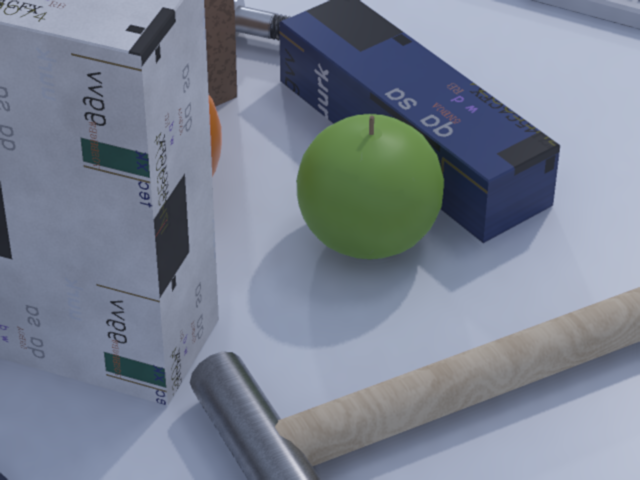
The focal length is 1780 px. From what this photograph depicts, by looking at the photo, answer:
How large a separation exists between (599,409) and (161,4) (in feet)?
0.925

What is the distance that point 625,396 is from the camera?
835 mm

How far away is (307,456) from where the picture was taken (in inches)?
30.91

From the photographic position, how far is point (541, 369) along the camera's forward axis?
82.7 cm

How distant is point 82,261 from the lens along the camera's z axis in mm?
785

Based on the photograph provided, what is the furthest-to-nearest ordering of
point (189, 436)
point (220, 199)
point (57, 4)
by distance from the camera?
1. point (220, 199)
2. point (189, 436)
3. point (57, 4)

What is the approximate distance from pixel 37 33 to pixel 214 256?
17.3 cm

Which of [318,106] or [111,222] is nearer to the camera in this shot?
[111,222]

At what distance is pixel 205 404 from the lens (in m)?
0.810

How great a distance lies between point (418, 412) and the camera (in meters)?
0.804

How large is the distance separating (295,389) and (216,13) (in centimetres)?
23.2

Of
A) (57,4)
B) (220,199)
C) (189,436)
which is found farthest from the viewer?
(220,199)

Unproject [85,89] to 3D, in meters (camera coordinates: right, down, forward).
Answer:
(-0.094, -0.061, 0.718)

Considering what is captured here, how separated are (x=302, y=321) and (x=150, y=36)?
0.214 metres

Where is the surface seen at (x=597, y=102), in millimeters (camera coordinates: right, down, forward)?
(156, -77, 1004)

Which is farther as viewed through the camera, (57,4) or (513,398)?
(513,398)

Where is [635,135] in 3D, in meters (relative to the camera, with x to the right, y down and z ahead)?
(0.174, -0.057, 0.982)

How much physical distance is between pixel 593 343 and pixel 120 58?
274mm

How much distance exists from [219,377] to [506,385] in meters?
0.132

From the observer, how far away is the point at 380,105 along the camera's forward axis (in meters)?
0.939

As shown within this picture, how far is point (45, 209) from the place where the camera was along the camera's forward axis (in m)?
0.772

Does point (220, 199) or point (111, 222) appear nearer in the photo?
point (111, 222)

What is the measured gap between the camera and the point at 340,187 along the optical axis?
0.862 metres
